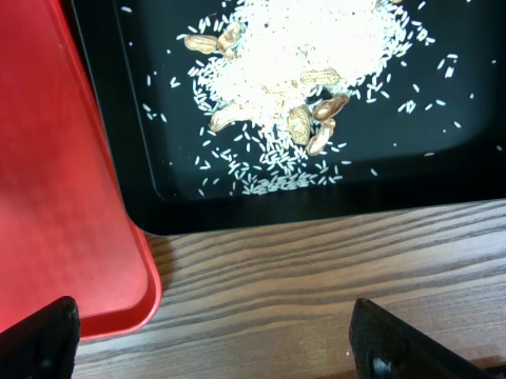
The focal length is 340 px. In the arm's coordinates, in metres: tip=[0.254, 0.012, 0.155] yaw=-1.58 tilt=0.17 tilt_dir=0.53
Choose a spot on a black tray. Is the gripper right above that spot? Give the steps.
Black tray: at (487, 31)
Spot straight below the gripper: (234, 175)
Offset right in the image ≈ 0.152 m
Offset up in the image ≈ 0.095 m
Image right, in the arm's axes = (cos(yaw), sin(yaw)) = (cos(-1.58), sin(-1.58)) = (-0.009, -1.000)
Image up, in the arm's axes = (-sin(yaw), cos(yaw)) = (1.000, -0.009)
Move = offset right · image right + offset up · image up = 0.152 · (-0.009, -1.000) + 0.095 · (1.000, -0.009) = (0.094, -0.153) m
New position = tip + move = (0.254, 0.012) + (0.094, -0.153) = (0.348, -0.141) m
Distance to move = √(0.094² + (-0.153)²) = 0.180 m
Lined up (within 0.02 m)? 0.180 ≥ 0.02, so no
